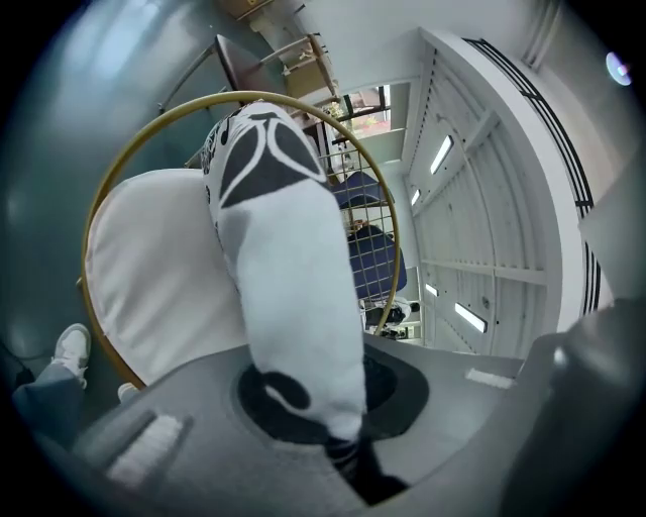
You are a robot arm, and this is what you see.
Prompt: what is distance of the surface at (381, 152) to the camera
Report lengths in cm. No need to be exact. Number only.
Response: 405

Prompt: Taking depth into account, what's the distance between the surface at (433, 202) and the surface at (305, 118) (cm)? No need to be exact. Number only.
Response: 374

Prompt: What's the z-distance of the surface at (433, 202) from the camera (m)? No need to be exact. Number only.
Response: 3.53

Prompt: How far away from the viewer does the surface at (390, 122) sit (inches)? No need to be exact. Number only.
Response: 114

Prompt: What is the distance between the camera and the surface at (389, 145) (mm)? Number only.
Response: 3731

